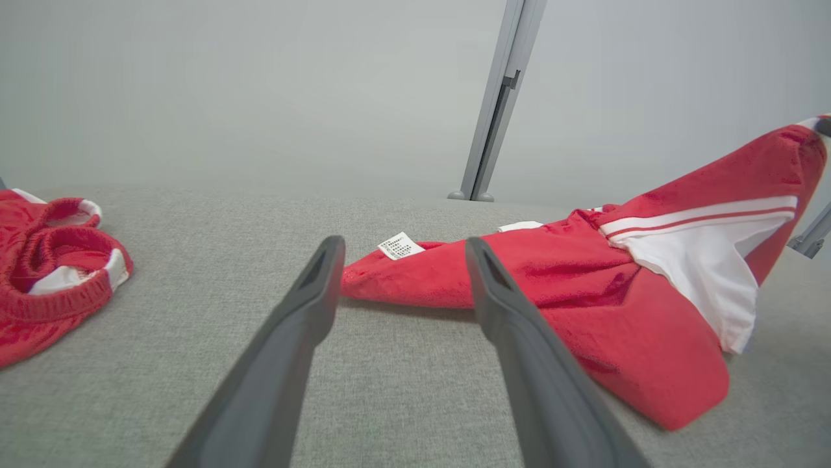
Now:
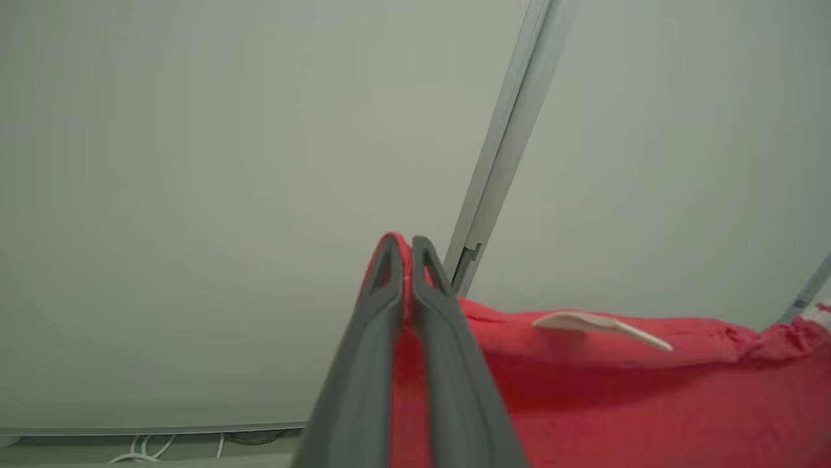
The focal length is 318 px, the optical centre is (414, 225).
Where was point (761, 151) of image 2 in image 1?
out of view
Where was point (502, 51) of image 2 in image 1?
out of view
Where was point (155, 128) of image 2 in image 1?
out of view
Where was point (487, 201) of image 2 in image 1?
[525, 20]
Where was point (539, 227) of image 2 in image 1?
[578, 49]
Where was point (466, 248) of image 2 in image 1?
[506, 77]
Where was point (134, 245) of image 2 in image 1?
[237, 70]
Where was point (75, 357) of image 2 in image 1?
[201, 175]
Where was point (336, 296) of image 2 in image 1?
[393, 120]
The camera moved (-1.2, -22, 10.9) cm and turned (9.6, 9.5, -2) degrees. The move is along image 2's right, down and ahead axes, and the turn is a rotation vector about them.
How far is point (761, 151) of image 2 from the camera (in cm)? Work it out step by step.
In image 1: out of view, so can't triangulate
Estimated depth: about 61.4 cm
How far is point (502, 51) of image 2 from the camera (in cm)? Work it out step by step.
In image 1: out of view, so can't triangulate
Estimated depth: about 43.9 cm
